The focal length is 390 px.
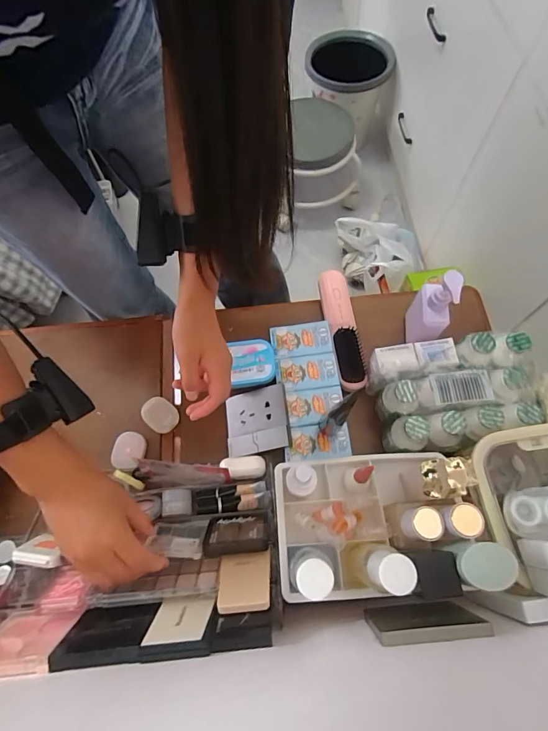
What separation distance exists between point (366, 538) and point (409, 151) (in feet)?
3.884

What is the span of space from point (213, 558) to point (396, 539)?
0.192 meters

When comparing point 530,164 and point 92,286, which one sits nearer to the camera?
point 92,286

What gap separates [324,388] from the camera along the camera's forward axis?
538 mm

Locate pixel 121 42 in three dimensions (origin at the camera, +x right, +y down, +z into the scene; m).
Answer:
(-0.173, -0.367, 0.445)

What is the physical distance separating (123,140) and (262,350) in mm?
328

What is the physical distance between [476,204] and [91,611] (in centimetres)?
96.2

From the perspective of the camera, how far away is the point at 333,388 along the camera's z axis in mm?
538

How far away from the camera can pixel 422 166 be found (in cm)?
110.4

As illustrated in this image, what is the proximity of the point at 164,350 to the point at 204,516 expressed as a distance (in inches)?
10.20

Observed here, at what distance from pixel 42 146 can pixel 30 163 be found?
0.078 ft

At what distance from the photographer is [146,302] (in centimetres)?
70.8

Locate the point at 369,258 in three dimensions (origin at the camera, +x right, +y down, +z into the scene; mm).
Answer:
(284, -316, 1159)

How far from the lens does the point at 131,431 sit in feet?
1.810

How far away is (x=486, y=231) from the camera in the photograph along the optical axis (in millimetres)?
811

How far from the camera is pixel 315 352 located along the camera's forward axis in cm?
55.7

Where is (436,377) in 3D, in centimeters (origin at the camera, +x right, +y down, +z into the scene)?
(19.8, 1.5, 47.6)

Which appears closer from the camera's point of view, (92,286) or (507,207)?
(92,286)

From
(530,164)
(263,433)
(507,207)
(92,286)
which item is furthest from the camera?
(507,207)

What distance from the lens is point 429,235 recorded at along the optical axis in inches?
42.74

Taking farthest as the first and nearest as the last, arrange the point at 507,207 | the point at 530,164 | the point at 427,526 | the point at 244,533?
the point at 507,207 > the point at 530,164 > the point at 244,533 > the point at 427,526

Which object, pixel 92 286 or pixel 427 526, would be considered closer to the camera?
pixel 427 526

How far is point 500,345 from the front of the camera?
494mm
